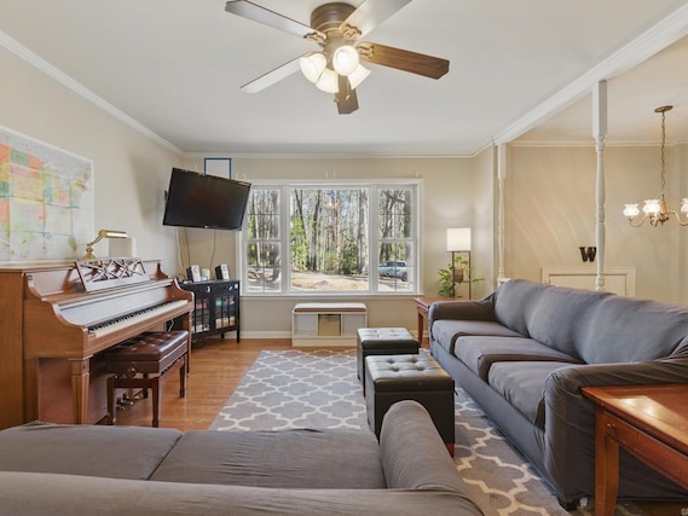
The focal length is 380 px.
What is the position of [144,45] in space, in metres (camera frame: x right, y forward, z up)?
(-1.27, 2.36, 1.36)

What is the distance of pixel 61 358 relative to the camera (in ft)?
6.66

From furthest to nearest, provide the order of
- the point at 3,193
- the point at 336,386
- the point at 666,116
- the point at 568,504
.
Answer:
the point at 666,116, the point at 336,386, the point at 3,193, the point at 568,504

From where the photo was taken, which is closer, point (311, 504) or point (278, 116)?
point (311, 504)

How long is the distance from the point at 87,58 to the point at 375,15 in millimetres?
2078

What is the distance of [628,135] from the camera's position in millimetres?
4571

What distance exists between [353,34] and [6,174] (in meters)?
2.28

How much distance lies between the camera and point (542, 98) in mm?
3368

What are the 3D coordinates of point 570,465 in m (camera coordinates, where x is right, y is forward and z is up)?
(1.03, 1.75, -0.95)

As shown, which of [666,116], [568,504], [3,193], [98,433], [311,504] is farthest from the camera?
[666,116]

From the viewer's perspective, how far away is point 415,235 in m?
5.28

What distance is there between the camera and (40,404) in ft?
6.85

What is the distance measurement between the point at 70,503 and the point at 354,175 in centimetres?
482

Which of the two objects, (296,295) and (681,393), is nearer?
(681,393)

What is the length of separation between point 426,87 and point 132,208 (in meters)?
3.08

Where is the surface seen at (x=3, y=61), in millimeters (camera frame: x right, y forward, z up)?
(-2122, 2270, 1225)

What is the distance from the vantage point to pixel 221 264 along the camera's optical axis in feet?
16.6

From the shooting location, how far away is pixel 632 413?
1448mm

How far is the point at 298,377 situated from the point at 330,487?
8.10 feet

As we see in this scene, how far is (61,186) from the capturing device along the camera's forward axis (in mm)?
2766

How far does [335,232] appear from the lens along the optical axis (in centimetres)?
529

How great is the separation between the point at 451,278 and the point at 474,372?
244 centimetres

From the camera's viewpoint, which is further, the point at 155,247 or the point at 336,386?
the point at 155,247
